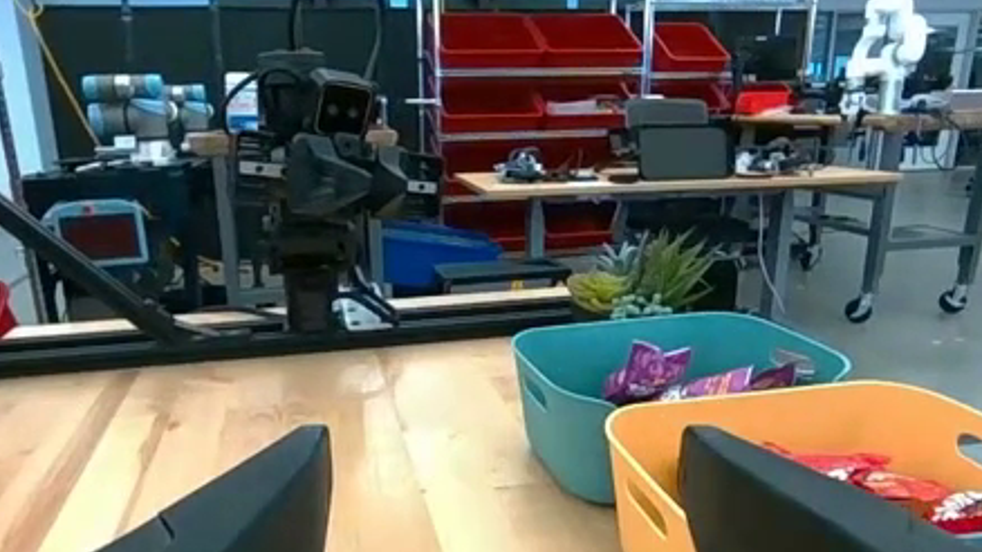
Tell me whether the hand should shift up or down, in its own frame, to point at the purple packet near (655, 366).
down
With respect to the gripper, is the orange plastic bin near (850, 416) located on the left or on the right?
right
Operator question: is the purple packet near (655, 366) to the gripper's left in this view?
no
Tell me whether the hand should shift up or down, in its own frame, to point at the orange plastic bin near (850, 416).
down
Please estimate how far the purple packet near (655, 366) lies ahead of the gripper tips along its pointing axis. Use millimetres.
approximately 389 mm
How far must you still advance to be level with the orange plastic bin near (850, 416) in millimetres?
approximately 293 mm
